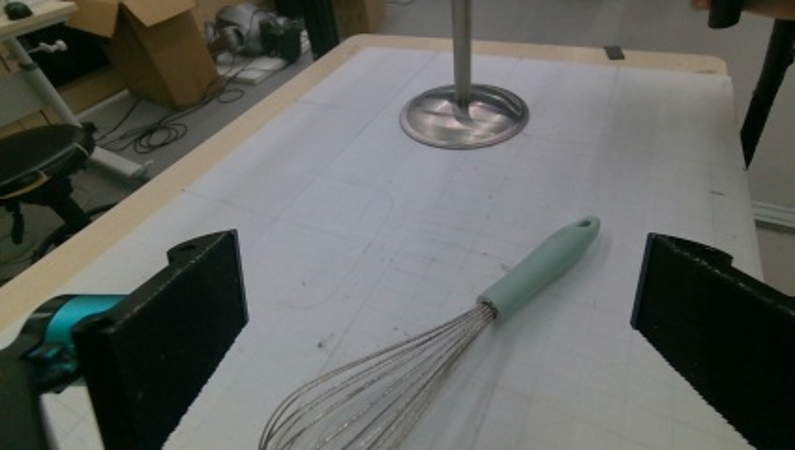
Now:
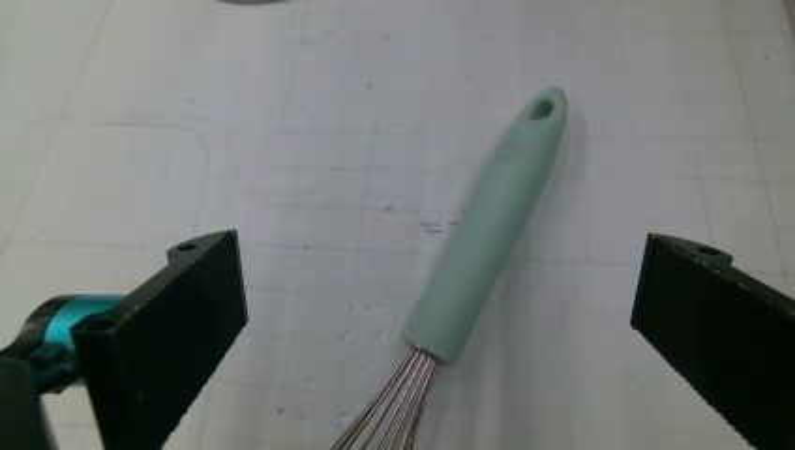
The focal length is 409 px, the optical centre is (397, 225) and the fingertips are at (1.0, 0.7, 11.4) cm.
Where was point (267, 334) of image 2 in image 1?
[398, 293]
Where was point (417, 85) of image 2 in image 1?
[517, 202]
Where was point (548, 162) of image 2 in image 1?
[581, 246]
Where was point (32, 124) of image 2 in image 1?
[305, 172]
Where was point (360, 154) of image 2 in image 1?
[476, 226]
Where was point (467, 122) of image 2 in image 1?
[541, 225]
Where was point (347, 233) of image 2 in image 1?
[458, 259]
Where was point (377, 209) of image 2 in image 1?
[478, 252]
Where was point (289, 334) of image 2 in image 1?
[411, 296]
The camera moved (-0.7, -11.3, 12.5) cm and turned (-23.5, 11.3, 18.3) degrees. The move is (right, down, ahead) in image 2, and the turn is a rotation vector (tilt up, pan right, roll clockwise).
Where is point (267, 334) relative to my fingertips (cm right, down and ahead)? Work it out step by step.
Same point in image 1: (398, 293)
Lens distortion: small
Corrected for the turn = (398, 293) rotated by (23.5, -11.3, -18.3) degrees = (311, 134)
Parallax in y = 134 - 334 = -200 px
Pixels from centre = 134 - 225 = -91 px
Depth = (focal length · move down - pixels from centre · move ahead) / parallax = (409 · (-11.3) - (-91) · 12.5) / (-200) = (-4621.7 - (-1137.5)) / (-200) = -3484.2 / (-200) = 17.4 cm
Right of the camera = (x - centre x) · depth / focal length = (267 - 397) · 17.4 / 409 = -5.5 cm
Down from the camera = (y - centre y) · depth / focal length = (334 - 225) · 17.4 / 409 = 4.6 cm
From the fingertips = (right, down, depth) - fingertips = (-5.5, 4.6, 17.4) - (1.0, 0.7, 11.4) = (-6.5, 3.9, 6.0) cm
If I closed now, would that point be between the fingertips? no
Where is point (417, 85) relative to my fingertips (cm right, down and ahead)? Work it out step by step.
Same point in image 1: (517, 202)
Lens distortion: small
Corrected for the turn = (517, 202) rotated by (23.5, -11.3, -18.3) degrees = (400, -3)
Parallax in y = -3 - 85 = -88 px
Pixels from centre = -3 - 225 = -228 px
Depth = (focal length · move down - pixels from centre · move ahead) / parallax = (409 · (-11.3) - (-228) · 12.5) / (-88) = (-4621.7 - (-2850)) / (-88) = -1771.7 / (-88) = 20.1 cm
Right of the camera = (x - centre x) · depth / focal length = (417 - 397) · 20.1 / 409 = 1.0 cm
Down from the camera = (y - centre y) · depth / focal length = (85 - 225) · 20.1 / 409 = -6.9 cm
From the fingertips = (right, down, depth) - fingertips = (1.0, -6.9, 20.1) - (1.0, 0.7, 11.4) = (0.0, -7.6, 8.7) cm
If I closed now, would that point be between the fingertips? no
